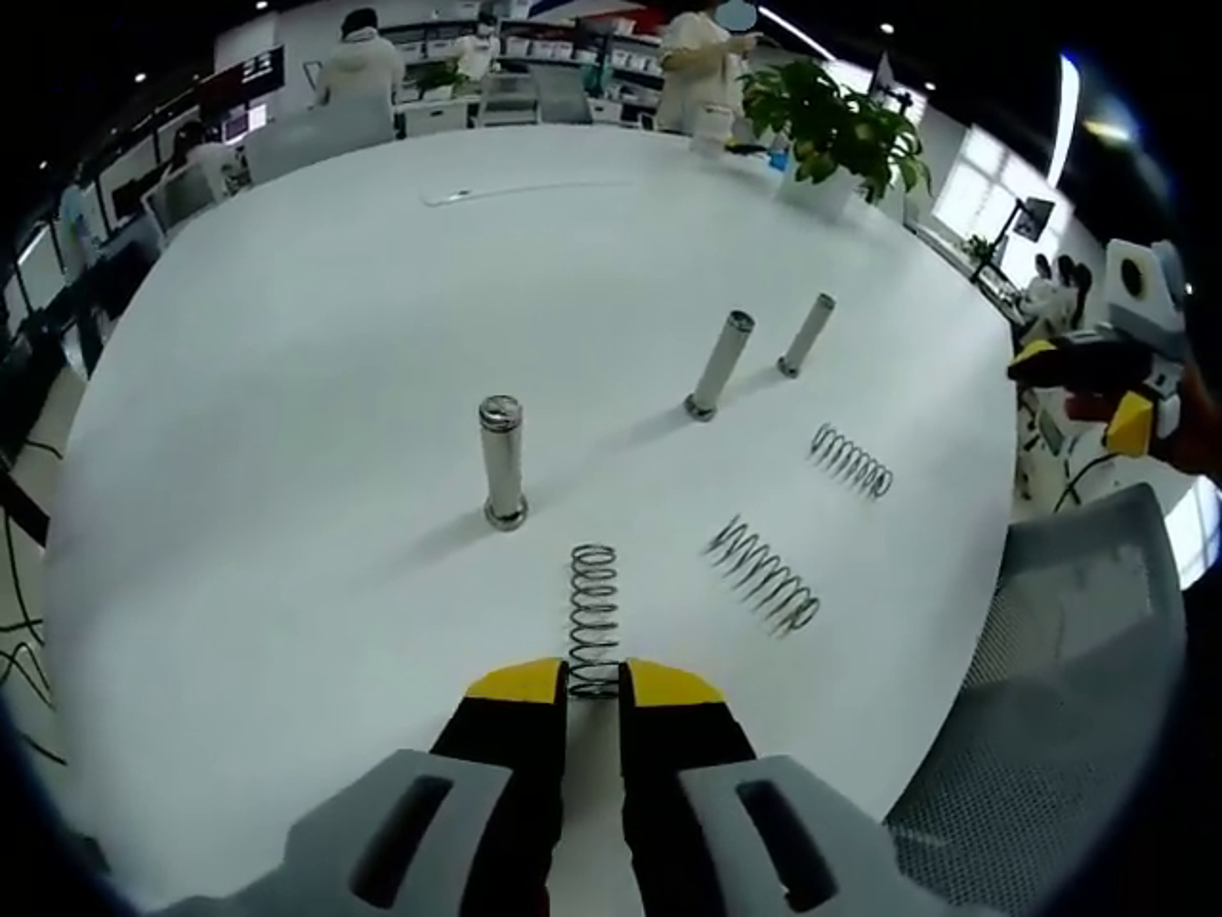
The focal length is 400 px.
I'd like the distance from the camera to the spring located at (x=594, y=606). 13.8 centimetres.
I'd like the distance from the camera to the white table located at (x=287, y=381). 17.2 centimetres.
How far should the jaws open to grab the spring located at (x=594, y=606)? 1.7 centimetres.
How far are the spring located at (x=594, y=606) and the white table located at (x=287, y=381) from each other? 20.4 centimetres.
